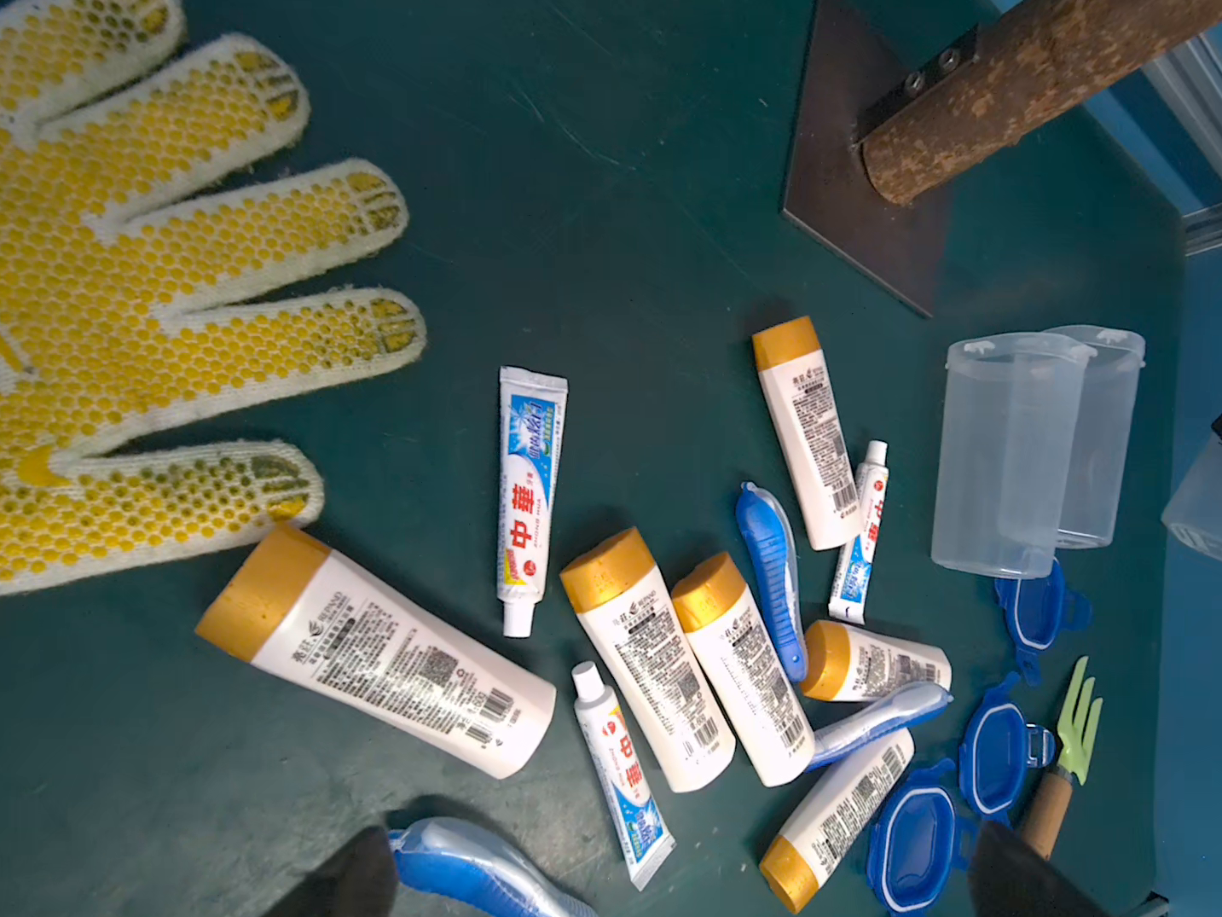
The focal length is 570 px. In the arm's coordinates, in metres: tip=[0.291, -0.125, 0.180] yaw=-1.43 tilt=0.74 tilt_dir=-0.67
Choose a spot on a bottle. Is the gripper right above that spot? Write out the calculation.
Bottle: at (719, 617)
Spot straight below the gripper: (467, 657)
Gap right in the picture ≈ 0.113 m
Gap up in the picture ≈ 0.005 m
Picture right, in the arm's axes = (cos(yaw), sin(yaw)) = (cos(-1.43), sin(-1.43)) = (0.140, -0.990)
Picture up, in the arm's axes = (-sin(yaw), cos(yaw)) = (0.990, 0.140)
Move = gap right · picture right + gap up · picture up = 0.113 · (0.140, -0.990) + 0.005 · (0.990, 0.140) = (0.021, -0.111) m
Target = tip + move = (0.291, -0.125) + (0.021, -0.111) = (0.312, -0.236) m
Length of the move = √(0.021² + (-0.111)²) = 0.113 m
Lined up (within 0.02 m)? 0.113 ≥ 0.02, so no
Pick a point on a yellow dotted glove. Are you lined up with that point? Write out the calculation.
Yellow dotted glove: at (65, 328)
Spot straight below the gripper: (467, 657)
Gap right in the picture ≈ -0.112 m
Gap up in the picture ≈ 0.103 m
Picture right, in the arm's axes = (cos(yaw), sin(yaw)) = (cos(-1.43), sin(-1.43)) = (0.140, -0.990)
Picture up, in the arm's axes = (-sin(yaw), cos(yaw)) = (0.990, 0.140)
Move = gap right · picture right + gap up · picture up = -0.112 · (0.140, -0.990) + 0.103 · (0.990, 0.140) = (0.086, 0.125) m
Target = tip + move = (0.291, -0.125) + (0.086, 0.125) = (0.377, 0.000) m
Length of the move = √(0.086² + 0.125²) = 0.152 m
Lined up (within 0.02 m)? 0.152 ≥ 0.02, so no
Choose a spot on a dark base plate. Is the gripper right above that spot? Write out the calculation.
Dark base plate: at (889, 240)
Spot straight below the gripper: (467, 657)
Gap right in the picture ≈ 0.260 m
Gap up in the picture ≈ 0.215 m
Picture right, in the arm's axes = (cos(yaw), sin(yaw)) = (cos(-1.43), sin(-1.43)) = (0.140, -0.990)
Picture up, in the arm's axes = (-sin(yaw), cos(yaw)) = (0.990, 0.140)
Move = gap right · picture right + gap up · picture up = 0.260 · (0.140, -0.990) + 0.215 · (0.990, 0.140) = (0.249, -0.227) m
Target = tip + move = (0.291, -0.125) + (0.249, -0.227) = (0.540, -0.352) m
Length of the move = √(0.249² + (-0.227)²) = 0.337 m
Lined up (within 0.02 m)? 0.337 ≥ 0.02, so no
